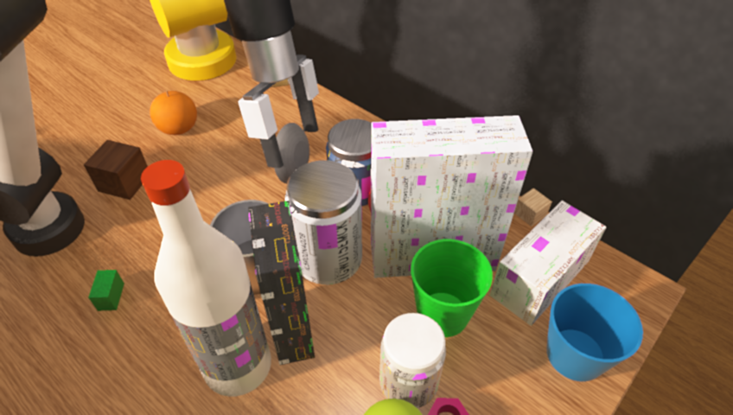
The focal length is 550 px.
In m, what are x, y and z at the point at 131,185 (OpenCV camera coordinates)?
(-0.331, -0.031, 0.780)

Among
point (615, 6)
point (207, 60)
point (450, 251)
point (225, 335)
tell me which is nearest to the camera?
point (225, 335)

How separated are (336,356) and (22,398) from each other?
1.116 feet

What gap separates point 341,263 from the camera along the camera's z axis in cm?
65.7

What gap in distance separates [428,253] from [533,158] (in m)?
0.629

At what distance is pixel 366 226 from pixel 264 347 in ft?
0.768

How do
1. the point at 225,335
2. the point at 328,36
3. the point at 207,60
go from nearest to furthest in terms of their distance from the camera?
the point at 225,335
the point at 207,60
the point at 328,36

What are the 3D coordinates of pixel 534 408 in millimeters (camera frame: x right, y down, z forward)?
(178, 213, 587)

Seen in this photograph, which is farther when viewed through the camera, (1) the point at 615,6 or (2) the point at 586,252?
(1) the point at 615,6

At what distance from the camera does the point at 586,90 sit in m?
0.989

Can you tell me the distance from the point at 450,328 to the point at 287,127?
0.324 meters

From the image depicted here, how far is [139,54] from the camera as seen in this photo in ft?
3.362

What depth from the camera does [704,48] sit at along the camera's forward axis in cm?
81.9

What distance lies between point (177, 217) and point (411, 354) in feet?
0.826

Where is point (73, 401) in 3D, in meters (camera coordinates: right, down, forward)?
(-0.313, 0.208, 0.593)

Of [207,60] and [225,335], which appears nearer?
[225,335]

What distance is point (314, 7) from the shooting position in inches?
53.48

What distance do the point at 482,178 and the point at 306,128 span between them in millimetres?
283

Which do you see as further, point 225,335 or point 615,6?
point 615,6

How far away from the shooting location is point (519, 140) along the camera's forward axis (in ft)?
1.828

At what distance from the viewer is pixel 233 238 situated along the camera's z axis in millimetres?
711

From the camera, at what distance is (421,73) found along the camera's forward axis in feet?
4.073

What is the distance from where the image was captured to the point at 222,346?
0.514 m
